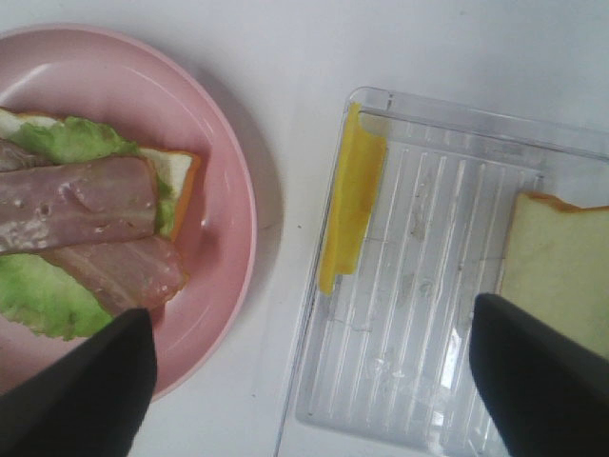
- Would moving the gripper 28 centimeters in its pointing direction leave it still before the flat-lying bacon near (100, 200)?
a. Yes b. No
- b.
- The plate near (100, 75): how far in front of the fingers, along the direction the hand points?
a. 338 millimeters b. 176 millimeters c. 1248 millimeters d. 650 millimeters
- b.
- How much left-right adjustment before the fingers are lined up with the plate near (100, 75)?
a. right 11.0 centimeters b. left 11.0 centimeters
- b.
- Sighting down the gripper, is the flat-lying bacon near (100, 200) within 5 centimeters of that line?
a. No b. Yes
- a.
